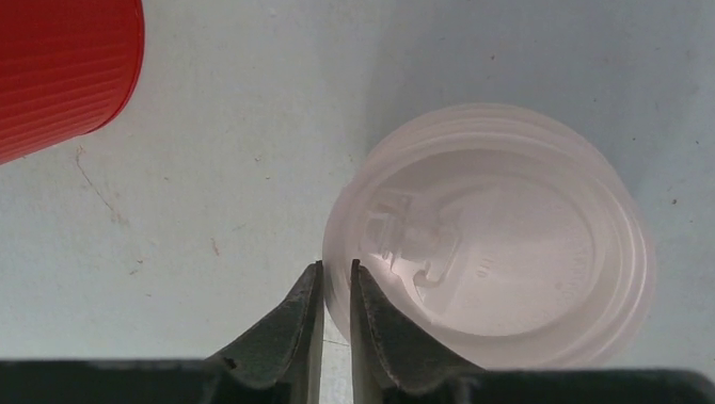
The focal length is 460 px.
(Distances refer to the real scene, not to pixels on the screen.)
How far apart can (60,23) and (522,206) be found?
5.88 inches

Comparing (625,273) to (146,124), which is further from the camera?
(146,124)

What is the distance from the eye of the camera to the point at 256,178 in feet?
0.612

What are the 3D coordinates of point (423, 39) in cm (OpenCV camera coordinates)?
(2.1, -5.2, 15.1)

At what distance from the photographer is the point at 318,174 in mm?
179

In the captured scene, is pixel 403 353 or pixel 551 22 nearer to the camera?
pixel 403 353

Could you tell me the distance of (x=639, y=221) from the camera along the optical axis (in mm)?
152

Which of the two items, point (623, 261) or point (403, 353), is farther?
point (623, 261)

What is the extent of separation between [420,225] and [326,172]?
1.86 inches

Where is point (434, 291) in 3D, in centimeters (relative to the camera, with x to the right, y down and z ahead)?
(2.6, 3.1, 15.7)

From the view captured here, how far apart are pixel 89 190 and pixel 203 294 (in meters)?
0.072

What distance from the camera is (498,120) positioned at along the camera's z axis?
0.142 metres

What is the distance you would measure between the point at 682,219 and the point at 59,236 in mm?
270

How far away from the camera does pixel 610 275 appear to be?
0.145 meters

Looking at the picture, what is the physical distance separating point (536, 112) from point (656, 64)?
0.035 m

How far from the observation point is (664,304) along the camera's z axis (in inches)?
6.56

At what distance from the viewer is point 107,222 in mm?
216

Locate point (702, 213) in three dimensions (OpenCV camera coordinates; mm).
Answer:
(112, 4, 152)

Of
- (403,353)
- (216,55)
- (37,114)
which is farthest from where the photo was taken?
(216,55)

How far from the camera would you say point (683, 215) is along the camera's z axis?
15.3cm

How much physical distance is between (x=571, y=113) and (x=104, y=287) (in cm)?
23.1

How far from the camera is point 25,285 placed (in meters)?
0.250

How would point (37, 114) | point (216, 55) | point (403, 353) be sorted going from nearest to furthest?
point (403, 353) < point (37, 114) < point (216, 55)
